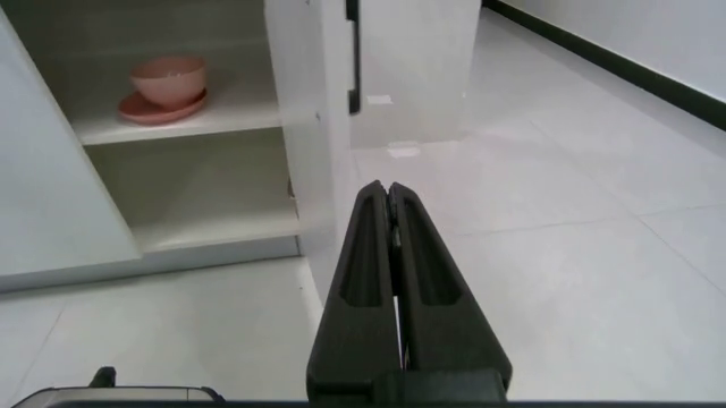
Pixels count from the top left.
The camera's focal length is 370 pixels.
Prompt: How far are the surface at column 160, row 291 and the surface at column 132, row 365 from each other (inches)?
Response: 7.1 inches

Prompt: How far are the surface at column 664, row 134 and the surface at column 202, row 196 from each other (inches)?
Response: 66.6 inches

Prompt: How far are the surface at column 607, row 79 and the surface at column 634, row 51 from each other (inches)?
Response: 6.2 inches

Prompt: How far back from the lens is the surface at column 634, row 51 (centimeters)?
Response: 174.0 centimeters

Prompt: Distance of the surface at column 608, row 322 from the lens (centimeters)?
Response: 83.1 centimeters

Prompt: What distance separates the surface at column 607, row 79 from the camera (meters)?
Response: 1.842 meters

